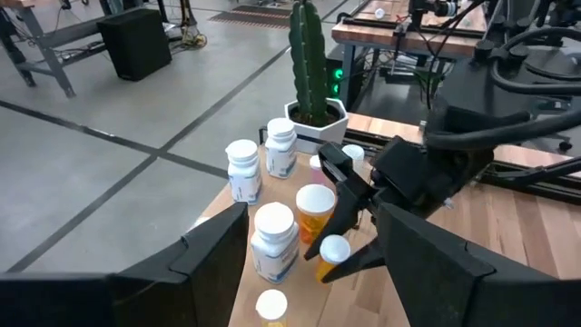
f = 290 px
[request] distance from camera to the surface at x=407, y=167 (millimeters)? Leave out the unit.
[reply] 268
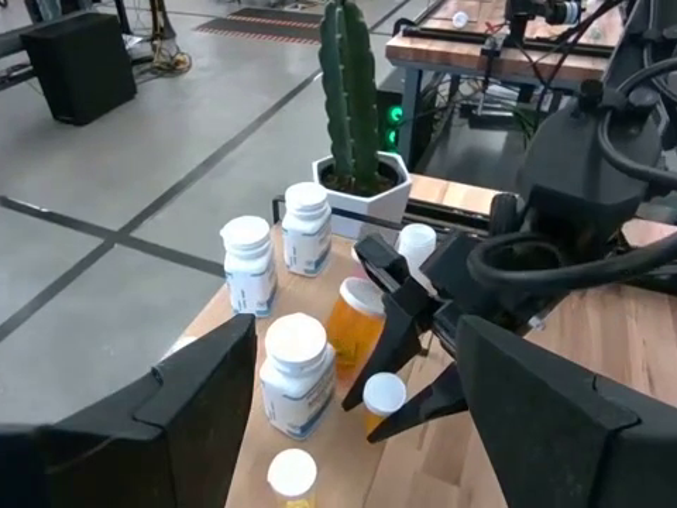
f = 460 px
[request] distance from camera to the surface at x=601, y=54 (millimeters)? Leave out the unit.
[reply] 1528
